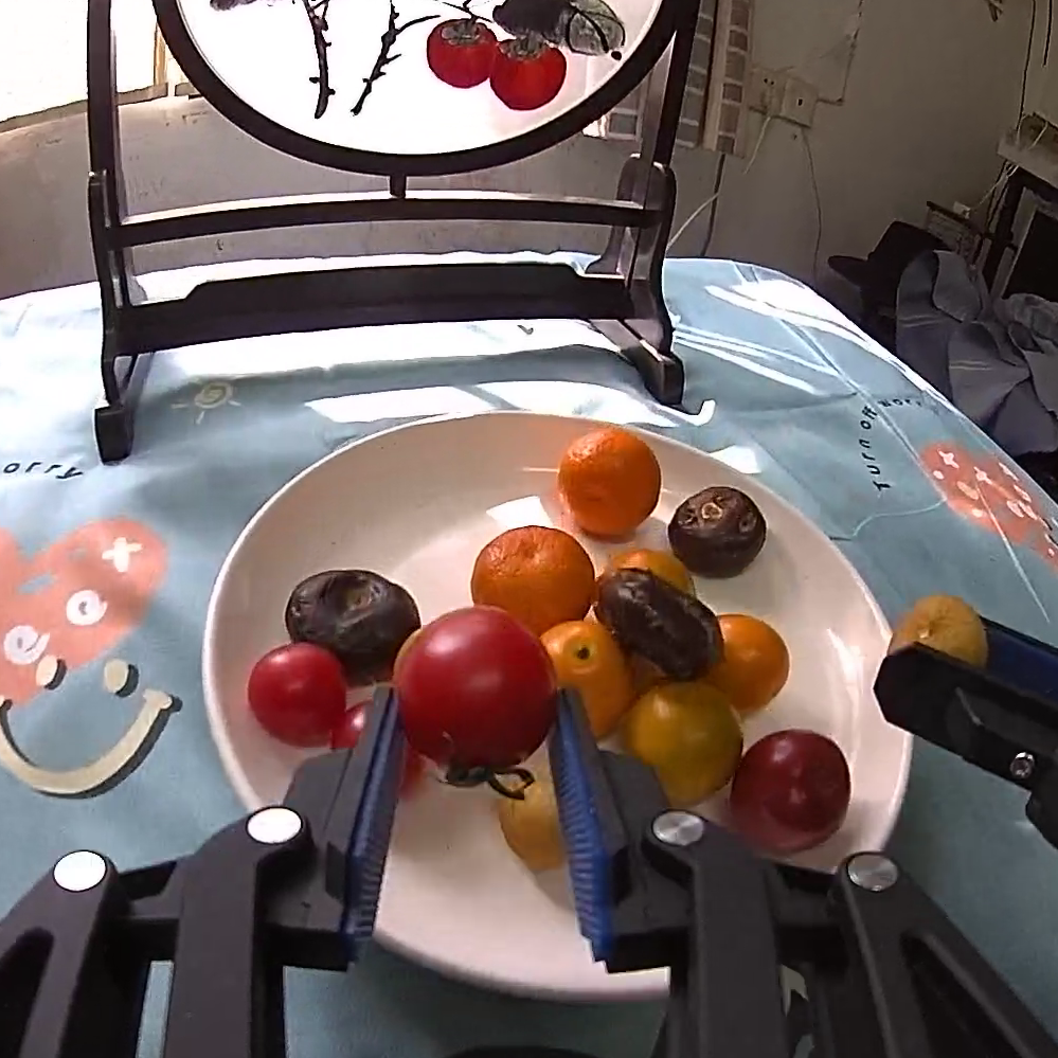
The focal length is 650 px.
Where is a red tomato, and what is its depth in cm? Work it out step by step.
Position in the image: (473, 685)
Edges: (456, 610), (497, 768)
Size in pixels = √((497 − 456)² + (768 − 610)²) = 163 px
True size ≈ 3.0 cm
Distance = focal length × true size ÷ size in pixels = 650 × 3.0 ÷ 163 = 12.0 cm
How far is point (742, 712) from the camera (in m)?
0.207
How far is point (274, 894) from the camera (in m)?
0.069
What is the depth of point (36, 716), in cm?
19.1
